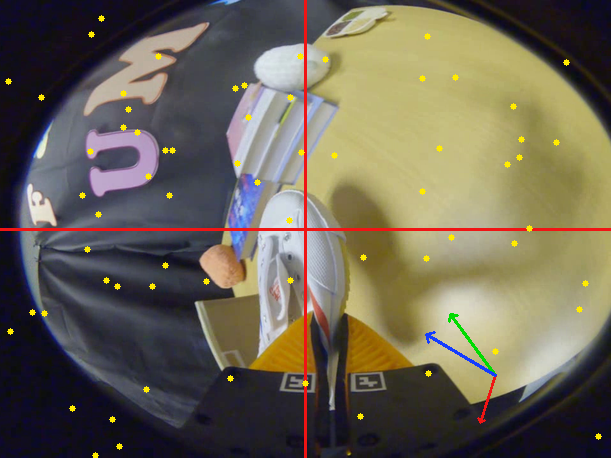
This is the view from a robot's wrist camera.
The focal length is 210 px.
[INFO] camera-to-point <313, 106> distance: 0.26 metres
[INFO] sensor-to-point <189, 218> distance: 0.82 metres
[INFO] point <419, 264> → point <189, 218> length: 0.90 metres
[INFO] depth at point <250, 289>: 0.58 metres
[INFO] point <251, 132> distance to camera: 0.29 metres
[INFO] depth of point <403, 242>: 0.21 metres
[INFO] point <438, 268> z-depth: 0.17 metres
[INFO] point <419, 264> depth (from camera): 0.19 metres
